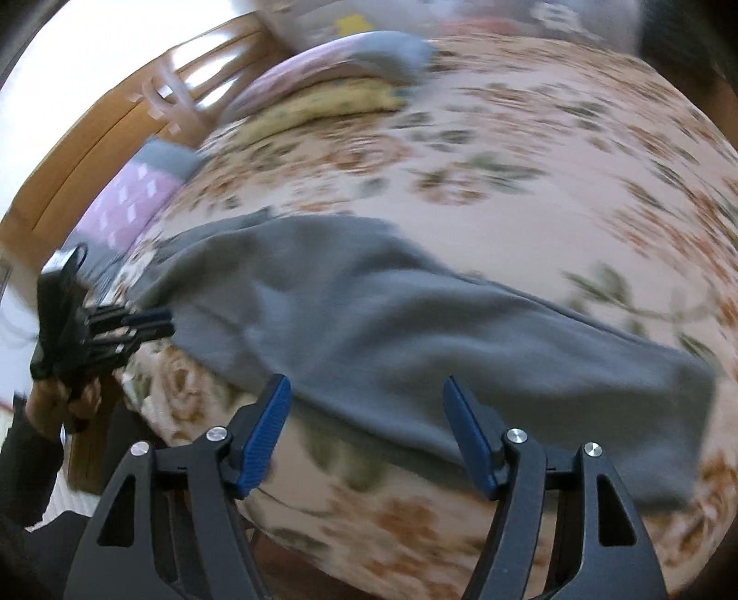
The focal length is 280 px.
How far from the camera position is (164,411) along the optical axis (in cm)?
29.1

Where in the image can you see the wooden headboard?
(116, 120)

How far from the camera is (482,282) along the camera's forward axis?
0.236m

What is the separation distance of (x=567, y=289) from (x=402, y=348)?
154 millimetres

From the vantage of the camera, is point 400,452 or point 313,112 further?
point 313,112

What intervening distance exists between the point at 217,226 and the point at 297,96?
0.390 meters

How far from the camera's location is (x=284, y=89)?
51.3cm

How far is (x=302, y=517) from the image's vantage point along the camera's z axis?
181mm

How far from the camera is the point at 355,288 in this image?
23.7 cm

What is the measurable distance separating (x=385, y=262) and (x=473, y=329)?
94 mm

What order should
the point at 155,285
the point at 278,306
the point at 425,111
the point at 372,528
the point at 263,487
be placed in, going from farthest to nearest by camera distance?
the point at 425,111
the point at 155,285
the point at 278,306
the point at 263,487
the point at 372,528

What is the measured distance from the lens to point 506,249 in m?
0.245

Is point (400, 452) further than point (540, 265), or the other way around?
point (540, 265)

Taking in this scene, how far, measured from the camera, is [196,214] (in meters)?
0.567

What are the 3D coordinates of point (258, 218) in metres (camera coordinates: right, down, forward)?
(-0.163, -0.130, 0.391)

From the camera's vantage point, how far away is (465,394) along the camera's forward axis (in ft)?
0.287

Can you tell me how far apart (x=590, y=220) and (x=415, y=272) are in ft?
0.689

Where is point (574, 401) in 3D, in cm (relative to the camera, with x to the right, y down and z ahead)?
(12.2, 5.7, 12.7)
